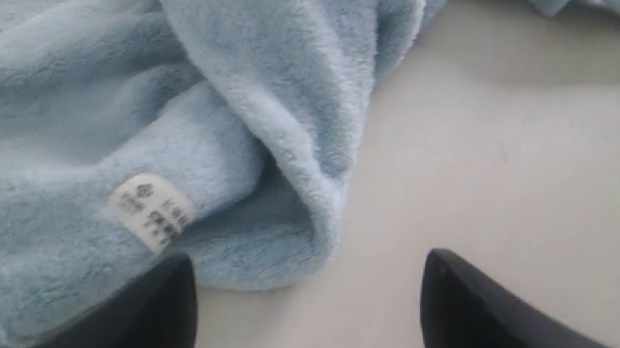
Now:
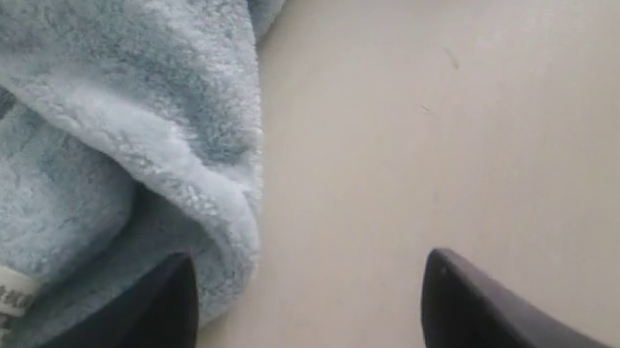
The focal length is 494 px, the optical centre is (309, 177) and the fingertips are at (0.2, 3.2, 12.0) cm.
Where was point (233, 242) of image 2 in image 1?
[328, 231]
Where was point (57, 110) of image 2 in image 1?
[243, 101]
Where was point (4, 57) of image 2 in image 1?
[215, 52]
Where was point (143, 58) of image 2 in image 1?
[300, 83]
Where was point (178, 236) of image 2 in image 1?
[285, 216]
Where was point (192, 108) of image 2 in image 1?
[322, 128]
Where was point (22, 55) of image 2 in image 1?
[226, 55]
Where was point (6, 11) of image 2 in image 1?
[222, 20]
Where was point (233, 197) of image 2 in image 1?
[335, 200]
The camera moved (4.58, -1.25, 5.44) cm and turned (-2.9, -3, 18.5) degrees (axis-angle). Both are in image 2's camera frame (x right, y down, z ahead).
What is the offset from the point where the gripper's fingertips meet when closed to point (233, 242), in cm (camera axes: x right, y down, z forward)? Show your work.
Match in image 1: (328, 231)
Lens distortion: small
Without the rotation = (328, 231) rotated by (2.9, 3, -18.5) degrees = (366, 193)
Shift in x = 366 - 233 = 133 px
Pixels from centre = 366 - 309 = 57 px
Depth = (focal length * move right - pixels from centre * move ahead) / shift = (494 * 4.58 - 57 * 5.44) / 133 = (2262.52 - 310.08) / 133 = 1952.44 / 133 = 14.7 cm
Right of the camera = (x - centre x) * depth / focal length = (233 - 309) * 14.7 / 494 = -2.3 cm
Down from the camera = (y - centre y) * depth / focal length = (242 - 177) * 14.7 / 494 = 1.9 cm
Offset = (right, down, depth) - fingertips = (-2.3, 1.9, 14.7) - (0.2, 3.2, 12.0) = (-2.5, -1.3, 2.7) cm
Between the fingers? no
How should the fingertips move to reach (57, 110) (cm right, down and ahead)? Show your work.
Match in image 1: (243, 101)
Lens distortion: small
Without the rotation = (243, 101) rotated by (2.9, 3, -18.5) degrees = (244, 97)
Shift in x = 244 - 57 = 187 px
Pixels from centre = 244 - 309 = -65 px
Depth = (focal length * move right - pixels from centre * move ahead) / shift = (494 * 4.58 - (-65) * 5.44) / 187 = (2262.52 - (-353.6)) / 187 = 2616.12 / 187 = 14.0 cm
Right of the camera = (x - centre x) * depth / focal length = (57 - 309) * 14.0 / 494 = -7.1 cm
Down from the camera = (y - centre y) * depth / focal length = (110 - 177) * 14.0 / 494 = -1.9 cm
Offset = (right, down, depth) - fingertips = (-7.1, -1.9, 14.0) - (0.2, 3.2, 12.0) = (-7.3, -5.1, 2.0) cm
Between the fingers? no
